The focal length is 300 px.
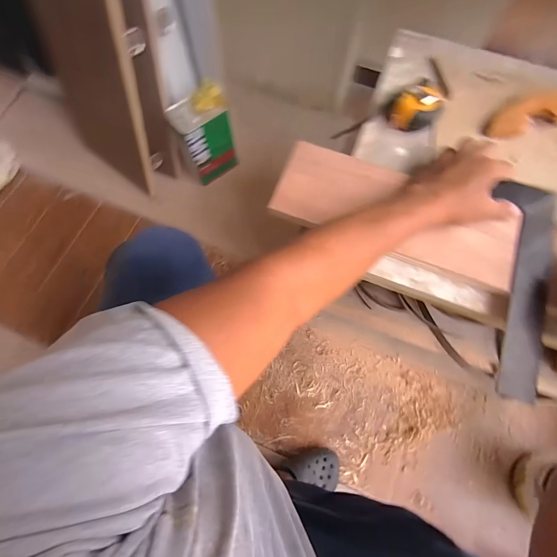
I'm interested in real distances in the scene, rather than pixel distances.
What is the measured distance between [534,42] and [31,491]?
893mm

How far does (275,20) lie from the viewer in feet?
3.441

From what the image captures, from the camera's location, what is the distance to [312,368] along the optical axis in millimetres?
841

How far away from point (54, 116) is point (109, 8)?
2.133 feet

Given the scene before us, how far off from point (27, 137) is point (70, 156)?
13.7 centimetres

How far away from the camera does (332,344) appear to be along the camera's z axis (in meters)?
0.863

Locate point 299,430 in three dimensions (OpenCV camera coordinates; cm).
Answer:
(5.5, 39.8, 79.2)

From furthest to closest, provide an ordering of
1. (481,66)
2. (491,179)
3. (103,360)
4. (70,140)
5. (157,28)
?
(70,140) → (157,28) → (481,66) → (491,179) → (103,360)

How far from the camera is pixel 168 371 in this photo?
0.520ft

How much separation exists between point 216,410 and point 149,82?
2.891 feet

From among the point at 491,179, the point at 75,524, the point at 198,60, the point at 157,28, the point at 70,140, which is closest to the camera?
the point at 75,524

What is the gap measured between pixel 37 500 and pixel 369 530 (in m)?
0.458

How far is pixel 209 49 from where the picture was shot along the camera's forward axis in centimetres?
94.2

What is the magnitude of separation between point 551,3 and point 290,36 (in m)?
0.782

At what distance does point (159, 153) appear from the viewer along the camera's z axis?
94.8 centimetres

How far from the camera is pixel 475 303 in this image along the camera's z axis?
0.403 m

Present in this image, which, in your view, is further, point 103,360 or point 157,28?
point 157,28

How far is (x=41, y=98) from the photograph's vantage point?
41.86 inches

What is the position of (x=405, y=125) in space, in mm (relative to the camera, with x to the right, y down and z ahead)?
(202, -242, 480)

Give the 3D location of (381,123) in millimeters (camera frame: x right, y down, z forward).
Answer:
(167, -253, 494)

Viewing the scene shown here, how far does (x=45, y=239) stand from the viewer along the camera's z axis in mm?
966

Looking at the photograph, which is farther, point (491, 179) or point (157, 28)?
point (157, 28)

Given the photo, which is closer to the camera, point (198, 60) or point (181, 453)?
point (181, 453)
